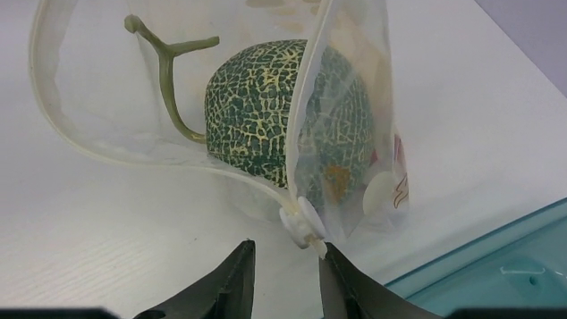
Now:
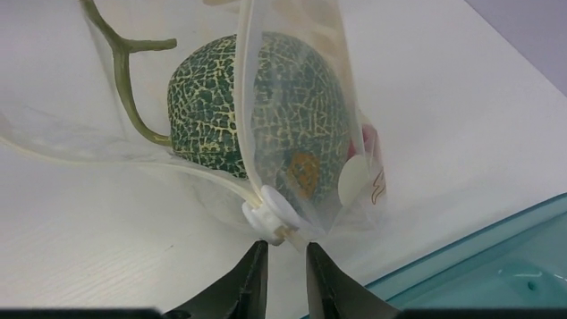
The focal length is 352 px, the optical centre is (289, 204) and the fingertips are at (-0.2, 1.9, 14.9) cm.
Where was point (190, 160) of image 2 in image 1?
[223, 161]
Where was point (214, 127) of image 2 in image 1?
[243, 132]
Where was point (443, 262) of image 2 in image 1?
[461, 261]
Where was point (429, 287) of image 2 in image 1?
[441, 284]
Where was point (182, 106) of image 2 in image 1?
[217, 111]
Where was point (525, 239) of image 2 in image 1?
[532, 238]
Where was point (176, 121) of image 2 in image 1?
[211, 124]
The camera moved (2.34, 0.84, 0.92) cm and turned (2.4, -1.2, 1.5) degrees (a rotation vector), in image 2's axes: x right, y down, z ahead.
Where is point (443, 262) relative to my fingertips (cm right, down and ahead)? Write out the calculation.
Same point in image 1: (461, 261)
Lens distortion: small
Without the rotation = (461, 261) rotated by (-2.4, 1.2, -1.5) degrees = (473, 272)
Parallax in x = 473 - 443 = 30 px
Pixels from centre = 473 - 289 = 184 px
Depth = (focal length × move right - pixels from centre × move ahead) / parallax = (352 × 2.34 - 184 × 0.92) / 30 = (823.68 - 169.28) / 30 = 654.4 / 30 = 21.8 cm
Right of the camera = (x - centre x) × depth / focal length = (443 - 289) × 21.8 / 352 = 9.5 cm
Down from the camera = (y - centre y) × depth / focal length = (262 - 204) × 21.8 / 352 = 3.6 cm
Offset = (right, down, depth) - fingertips = (9.5, 3.6, 21.8) - (-0.2, 1.9, 14.9) = (9.7, 1.7, 6.9) cm
Would the fingertips close on that exact spot? no
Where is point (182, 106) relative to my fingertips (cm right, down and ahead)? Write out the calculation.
Same point in image 1: (217, 111)
Lens distortion: small
Without the rotation = (217, 111) rotated by (-2.4, 1.2, -1.5) degrees = (223, 129)
Parallax in x = 223 - 182 = 41 px
Pixels from centre = 223 - 289 = -66 px
Depth = (focal length × move right - pixels from centre × move ahead) / parallax = (352 × 2.34 - (-66) × 0.92) / 41 = (823.68 - (-60.72)) / 41 = 884.4 / 41 = 21.6 cm
Right of the camera = (x - centre x) × depth / focal length = (182 - 289) × 21.6 / 352 = -6.6 cm
Down from the camera = (y - centre y) × depth / focal length = (106 - 204) × 21.6 / 352 = -6.0 cm
Offset = (right, down, depth) - fingertips = (-6.6, -6.0, 21.6) - (-0.2, 1.9, 14.9) = (-6.4, -7.9, 6.7) cm
Would the fingertips close on that exact spot? no
